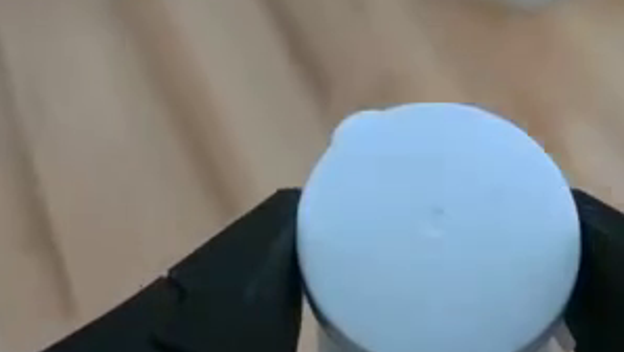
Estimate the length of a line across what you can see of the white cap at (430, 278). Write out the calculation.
True size ≈ 3.5 cm
Edges: (304, 278), (574, 278)
Size in pixels = 574 − 304 = 270 px
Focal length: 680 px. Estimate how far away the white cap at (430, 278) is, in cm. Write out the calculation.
Depth = focal length × true size ÷ size in pixels = 680 × 3.5 ÷ 270 = 8.8 cm
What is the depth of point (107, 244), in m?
0.31
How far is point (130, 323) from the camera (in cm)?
6.3
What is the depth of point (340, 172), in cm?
9.7
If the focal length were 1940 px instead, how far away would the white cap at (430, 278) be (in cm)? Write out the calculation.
Depth = focal length × true size ÷ size in pixels = 1940 × 3.5 ÷ 270 = 25.1 cm
